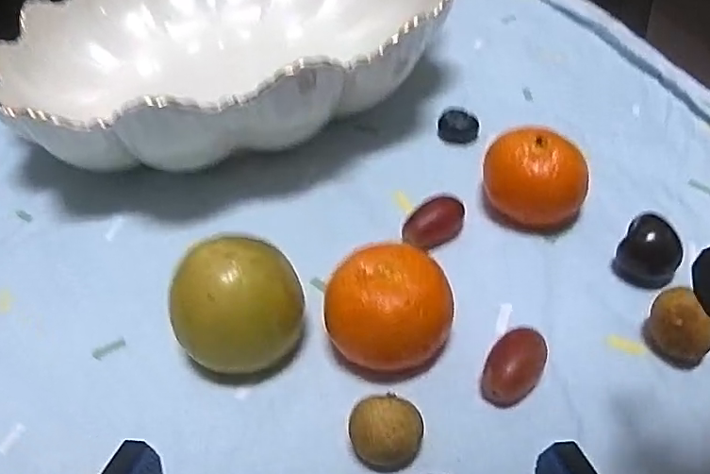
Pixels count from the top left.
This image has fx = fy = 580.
<question>Would tapping the empty white scalloped bowl at 211,48 from the left move it closer to the middle of the image?</question>
<answer>Yes.</answer>
<question>In a vertically flipped version of this photo, is the empty white scalloped bowl at 211,48 on the right or left?</question>
<answer>Left.</answer>
<question>If the longan at 384,429 were shoved sideways into the green fruit at 236,305, which side of the longan at 384,429 would take the hit, right or left, as the camera sees it?</question>
<answer>Left.</answer>
<question>To drag the green fruit at 236,305 away from the blueberry at 458,126, should I pull it leftward in the picture?</question>
<answer>Yes.</answer>
<question>Which fits the blank to make this false, farther from or closer to: 'the blueberry at 458,126 is ___ the camera than the longan at 384,429'?</question>
<answer>Closer to.</answer>
